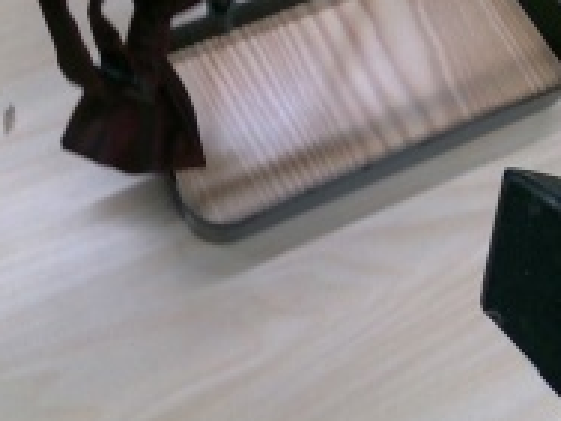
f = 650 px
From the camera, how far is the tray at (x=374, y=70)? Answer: About 32 cm
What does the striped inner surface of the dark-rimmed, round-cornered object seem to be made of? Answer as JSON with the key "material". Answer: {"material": "wood"}
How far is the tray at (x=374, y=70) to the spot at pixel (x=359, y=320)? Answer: About 12 cm
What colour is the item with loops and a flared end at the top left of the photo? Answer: Dark red
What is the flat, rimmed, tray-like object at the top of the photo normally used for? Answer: A tray is normally used for holding or carrying things.
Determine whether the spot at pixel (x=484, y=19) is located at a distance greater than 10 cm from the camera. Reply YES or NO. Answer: YES
